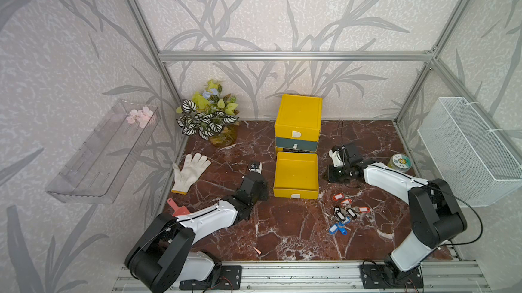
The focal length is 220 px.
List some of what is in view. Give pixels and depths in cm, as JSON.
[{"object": "white work glove", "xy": [194, 165], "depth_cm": 103.6}, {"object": "aluminium front rail", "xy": [437, 276], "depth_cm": 76.5}, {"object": "artificial potted plant", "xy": [211, 114], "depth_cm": 87.9}, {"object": "pink artificial flower", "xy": [142, 116], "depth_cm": 78.3}]
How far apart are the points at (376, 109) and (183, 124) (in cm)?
98.8
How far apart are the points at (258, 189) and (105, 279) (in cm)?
56.3
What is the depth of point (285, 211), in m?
0.902
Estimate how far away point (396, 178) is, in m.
0.565
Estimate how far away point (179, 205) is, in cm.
89.4
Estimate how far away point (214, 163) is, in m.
1.054
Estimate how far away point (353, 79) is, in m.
1.085
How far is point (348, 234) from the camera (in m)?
0.841
